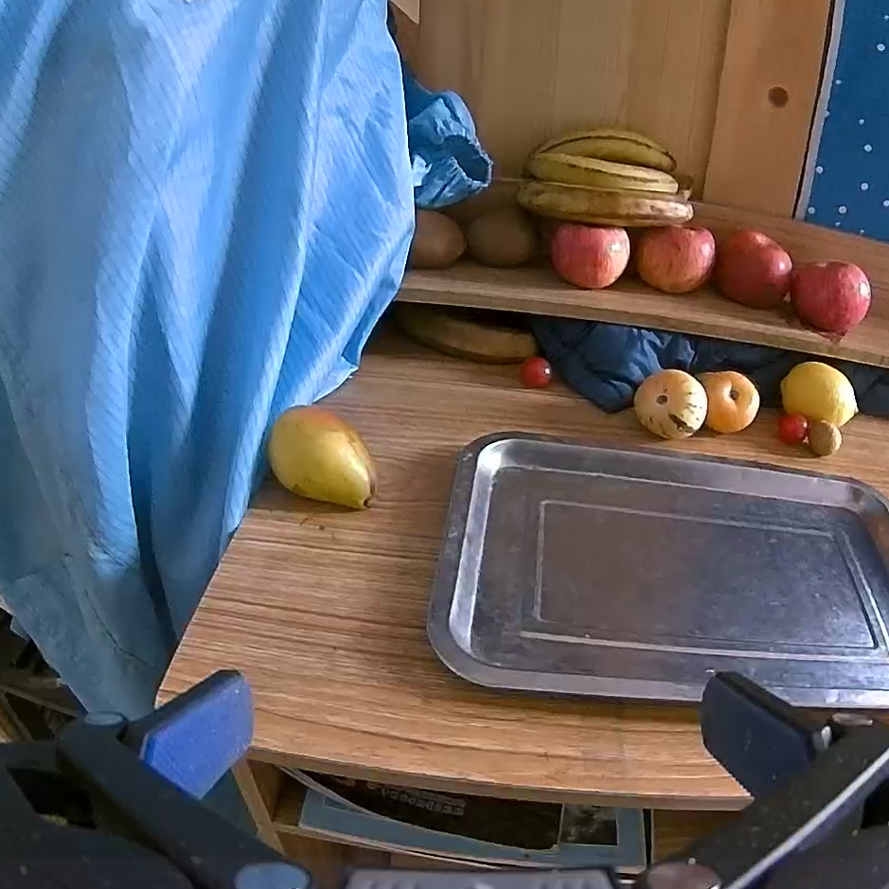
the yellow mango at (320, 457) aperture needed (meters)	0.066
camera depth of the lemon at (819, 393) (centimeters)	50.1
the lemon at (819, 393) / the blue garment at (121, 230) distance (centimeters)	49.3
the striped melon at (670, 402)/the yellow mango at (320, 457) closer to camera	yellow mango
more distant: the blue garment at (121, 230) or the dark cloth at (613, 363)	dark cloth
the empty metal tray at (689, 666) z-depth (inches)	13.3
